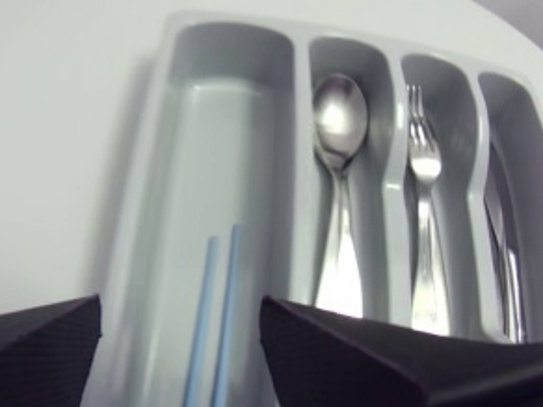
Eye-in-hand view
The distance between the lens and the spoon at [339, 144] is 0.277 metres.
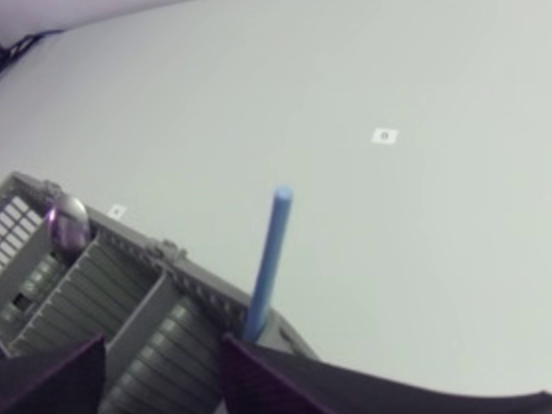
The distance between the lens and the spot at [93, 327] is 0.225 metres.
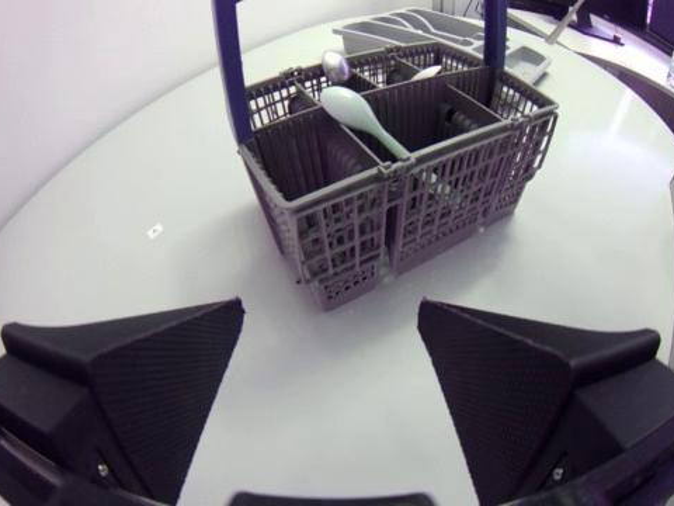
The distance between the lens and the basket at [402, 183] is 0.166 metres.
